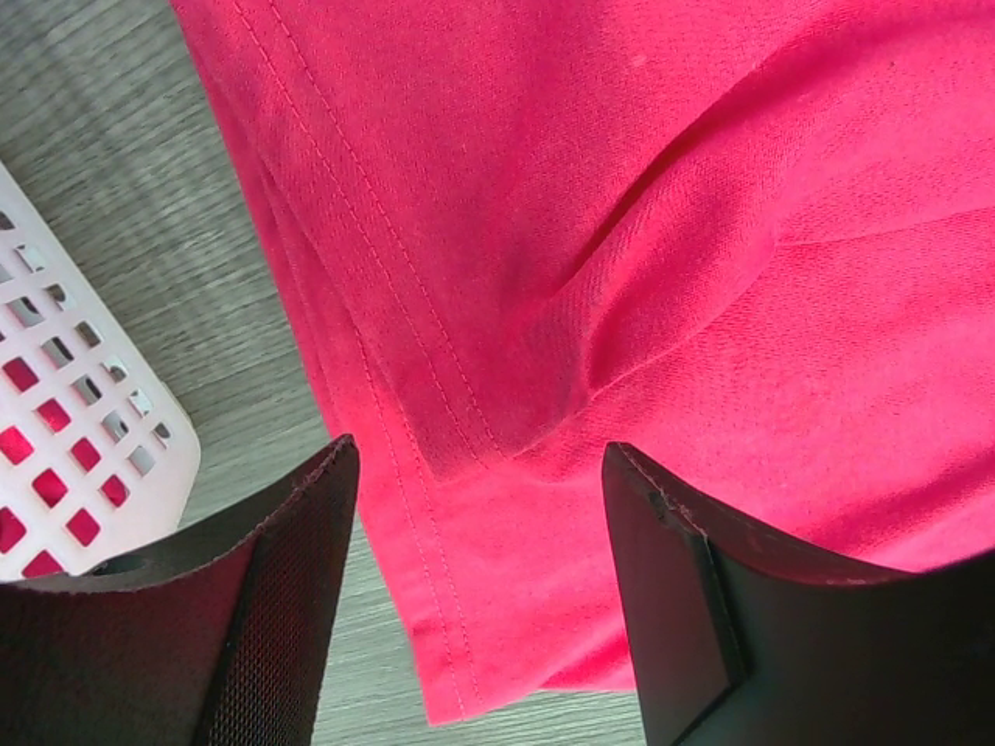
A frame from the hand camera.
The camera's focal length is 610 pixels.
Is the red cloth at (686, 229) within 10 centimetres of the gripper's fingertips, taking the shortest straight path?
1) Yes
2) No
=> 1) Yes
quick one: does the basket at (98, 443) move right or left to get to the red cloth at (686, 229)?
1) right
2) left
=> 1) right
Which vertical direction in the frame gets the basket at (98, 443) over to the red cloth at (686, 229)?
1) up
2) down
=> 1) up
